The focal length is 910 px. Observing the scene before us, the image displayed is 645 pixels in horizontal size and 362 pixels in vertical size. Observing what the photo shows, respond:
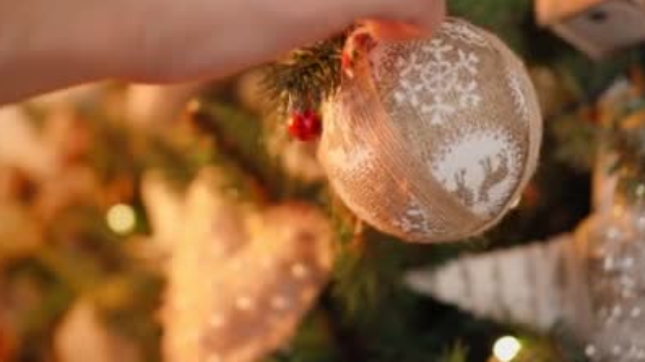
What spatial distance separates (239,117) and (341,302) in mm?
141

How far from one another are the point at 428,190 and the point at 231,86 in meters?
0.33

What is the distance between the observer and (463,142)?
0.37 m

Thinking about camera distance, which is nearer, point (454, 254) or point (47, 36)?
point (47, 36)

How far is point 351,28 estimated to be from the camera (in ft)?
1.30

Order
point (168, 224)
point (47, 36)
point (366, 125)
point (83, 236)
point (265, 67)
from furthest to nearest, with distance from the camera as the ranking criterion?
1. point (83, 236)
2. point (168, 224)
3. point (265, 67)
4. point (366, 125)
5. point (47, 36)

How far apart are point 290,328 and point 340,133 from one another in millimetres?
210

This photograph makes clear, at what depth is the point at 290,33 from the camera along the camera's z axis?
12.5 inches

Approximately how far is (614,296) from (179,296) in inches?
10.9

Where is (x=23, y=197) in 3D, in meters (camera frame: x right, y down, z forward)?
(-0.31, 0.02, 0.93)

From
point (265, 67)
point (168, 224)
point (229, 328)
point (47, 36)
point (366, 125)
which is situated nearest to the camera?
point (47, 36)

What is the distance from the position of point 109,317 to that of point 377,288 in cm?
30

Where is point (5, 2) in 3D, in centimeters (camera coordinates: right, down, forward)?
(-10, -5, 27)

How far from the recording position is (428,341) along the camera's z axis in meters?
0.61

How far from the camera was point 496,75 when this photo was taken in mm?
382

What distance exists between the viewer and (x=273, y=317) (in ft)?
1.85

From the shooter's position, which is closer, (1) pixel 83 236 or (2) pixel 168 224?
(2) pixel 168 224

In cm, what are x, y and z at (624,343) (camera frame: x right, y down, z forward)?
(16, 9, 49)

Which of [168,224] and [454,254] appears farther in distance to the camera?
[168,224]

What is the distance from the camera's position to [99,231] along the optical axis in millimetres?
831

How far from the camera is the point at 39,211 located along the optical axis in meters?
0.90

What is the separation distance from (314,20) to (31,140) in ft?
2.72

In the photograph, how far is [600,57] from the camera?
22.4 inches
